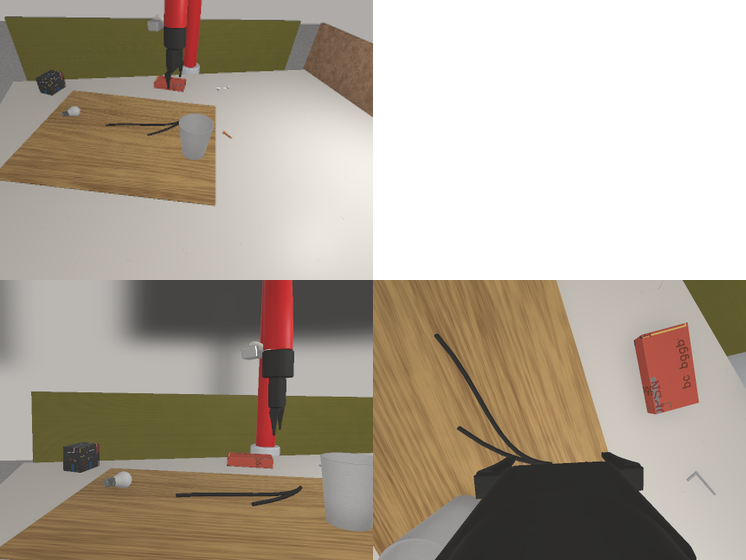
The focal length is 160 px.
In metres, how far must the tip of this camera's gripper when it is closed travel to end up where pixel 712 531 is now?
0.361

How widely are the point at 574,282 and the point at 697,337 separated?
20.5 cm

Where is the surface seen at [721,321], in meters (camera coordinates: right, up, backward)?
(0.384, 0.232, -0.384)

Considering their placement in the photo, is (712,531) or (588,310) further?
(712,531)

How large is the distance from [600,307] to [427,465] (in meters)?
0.362

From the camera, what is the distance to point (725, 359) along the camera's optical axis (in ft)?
0.845

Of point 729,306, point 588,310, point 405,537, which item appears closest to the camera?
point 405,537

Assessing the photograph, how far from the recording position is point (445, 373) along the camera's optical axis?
242 millimetres

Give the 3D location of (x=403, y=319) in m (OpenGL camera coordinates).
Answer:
(-0.221, 0.142, -0.230)

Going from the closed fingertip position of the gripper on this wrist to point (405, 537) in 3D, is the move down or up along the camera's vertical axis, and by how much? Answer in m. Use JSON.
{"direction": "down", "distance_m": 0.091}

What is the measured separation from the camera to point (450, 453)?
258 mm

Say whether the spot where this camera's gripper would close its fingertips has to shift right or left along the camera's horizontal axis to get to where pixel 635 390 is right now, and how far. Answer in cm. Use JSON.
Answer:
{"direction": "right", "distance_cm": 12.2}

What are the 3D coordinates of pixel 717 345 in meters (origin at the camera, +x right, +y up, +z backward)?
(0.248, 0.117, -0.254)

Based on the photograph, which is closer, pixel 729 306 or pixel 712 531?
pixel 712 531

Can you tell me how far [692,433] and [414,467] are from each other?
1.507 ft

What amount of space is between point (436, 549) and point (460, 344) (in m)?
0.297

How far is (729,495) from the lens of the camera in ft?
0.954

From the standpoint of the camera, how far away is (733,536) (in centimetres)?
30.3

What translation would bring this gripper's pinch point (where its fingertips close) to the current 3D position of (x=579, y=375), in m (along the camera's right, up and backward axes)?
(0.032, 0.103, -0.097)

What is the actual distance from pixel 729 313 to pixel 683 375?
0.958 feet

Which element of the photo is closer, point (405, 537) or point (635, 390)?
point (405, 537)

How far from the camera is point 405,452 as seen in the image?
0.255 meters

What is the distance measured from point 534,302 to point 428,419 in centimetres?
23.6

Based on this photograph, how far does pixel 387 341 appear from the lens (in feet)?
0.763

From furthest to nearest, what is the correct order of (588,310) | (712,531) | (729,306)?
(729,306), (712,531), (588,310)

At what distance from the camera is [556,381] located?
24.9 cm

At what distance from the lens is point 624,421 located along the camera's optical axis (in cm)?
26.5
